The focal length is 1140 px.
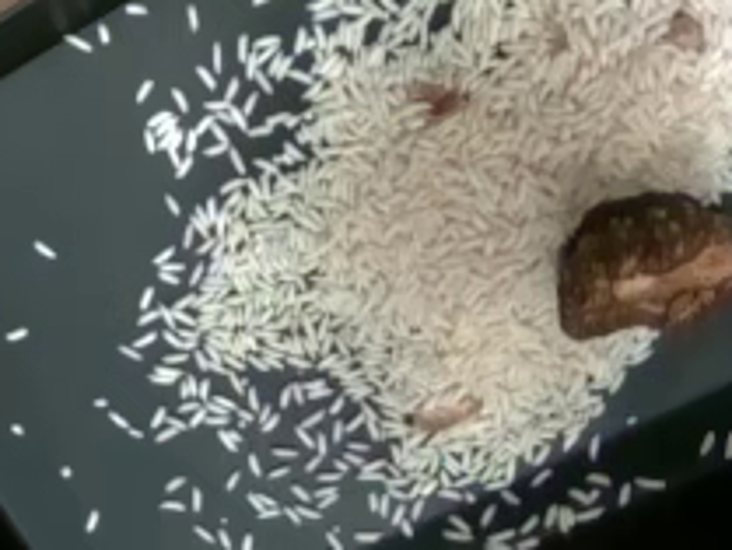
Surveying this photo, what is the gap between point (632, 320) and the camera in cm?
26.2

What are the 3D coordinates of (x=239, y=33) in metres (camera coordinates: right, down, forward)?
(-0.029, -0.055, 0.255)

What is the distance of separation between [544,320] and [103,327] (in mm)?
106

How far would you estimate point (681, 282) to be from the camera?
0.845 feet

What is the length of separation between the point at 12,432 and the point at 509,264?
5.22 inches

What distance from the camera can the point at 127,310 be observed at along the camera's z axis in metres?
0.277

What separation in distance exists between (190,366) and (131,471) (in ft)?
0.112

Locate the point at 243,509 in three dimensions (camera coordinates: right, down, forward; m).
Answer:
(-0.032, 0.060, 0.294)

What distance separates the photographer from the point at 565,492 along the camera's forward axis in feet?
0.960

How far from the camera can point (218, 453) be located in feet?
0.948

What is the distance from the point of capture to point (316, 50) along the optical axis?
25.7 centimetres

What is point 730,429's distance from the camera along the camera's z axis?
0.943 feet

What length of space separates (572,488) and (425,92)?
0.106m

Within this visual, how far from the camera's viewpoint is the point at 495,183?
0.263 meters

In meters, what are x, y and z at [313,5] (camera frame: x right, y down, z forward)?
(-0.012, -0.060, 0.253)

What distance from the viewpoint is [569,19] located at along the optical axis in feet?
0.833

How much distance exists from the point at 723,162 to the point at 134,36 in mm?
135

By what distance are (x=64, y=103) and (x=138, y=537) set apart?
0.381 feet
